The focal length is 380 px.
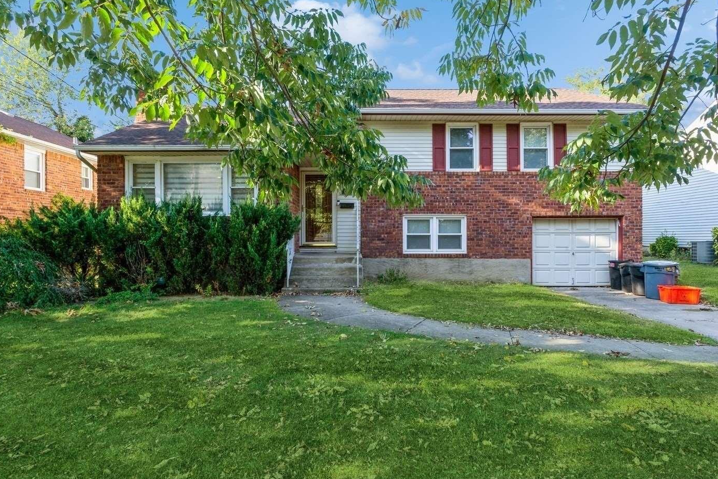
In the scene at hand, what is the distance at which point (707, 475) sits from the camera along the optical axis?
2.05 meters

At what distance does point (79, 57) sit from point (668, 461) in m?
5.50

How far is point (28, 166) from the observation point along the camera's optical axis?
14.1 meters

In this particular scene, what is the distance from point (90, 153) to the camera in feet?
32.7

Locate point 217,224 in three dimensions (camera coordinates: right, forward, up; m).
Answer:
(-3.01, 8.25, 0.31)

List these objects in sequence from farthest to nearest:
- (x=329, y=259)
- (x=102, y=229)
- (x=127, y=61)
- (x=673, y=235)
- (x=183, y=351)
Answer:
1. (x=673, y=235)
2. (x=329, y=259)
3. (x=102, y=229)
4. (x=183, y=351)
5. (x=127, y=61)

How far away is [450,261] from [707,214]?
44.9ft

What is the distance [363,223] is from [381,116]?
2.96 m

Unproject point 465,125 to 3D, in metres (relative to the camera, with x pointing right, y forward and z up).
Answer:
(3.05, 10.85, 3.25)

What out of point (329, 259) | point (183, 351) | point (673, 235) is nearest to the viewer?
point (183, 351)

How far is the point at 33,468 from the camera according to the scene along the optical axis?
7.20 feet

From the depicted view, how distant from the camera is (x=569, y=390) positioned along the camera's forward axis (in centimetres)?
318

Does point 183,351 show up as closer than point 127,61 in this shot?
No

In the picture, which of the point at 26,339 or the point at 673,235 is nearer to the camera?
the point at 26,339

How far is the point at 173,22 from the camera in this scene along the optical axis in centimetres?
246

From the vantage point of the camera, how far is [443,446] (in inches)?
94.3

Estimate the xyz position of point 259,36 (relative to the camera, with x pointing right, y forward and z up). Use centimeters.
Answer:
(-99, 389, 203)

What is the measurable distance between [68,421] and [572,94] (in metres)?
15.0

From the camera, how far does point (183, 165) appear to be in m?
10.1

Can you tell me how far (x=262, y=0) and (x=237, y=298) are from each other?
5964 millimetres

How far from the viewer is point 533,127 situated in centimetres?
1068

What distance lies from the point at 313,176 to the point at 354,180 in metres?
8.01

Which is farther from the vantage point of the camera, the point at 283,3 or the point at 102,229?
the point at 102,229
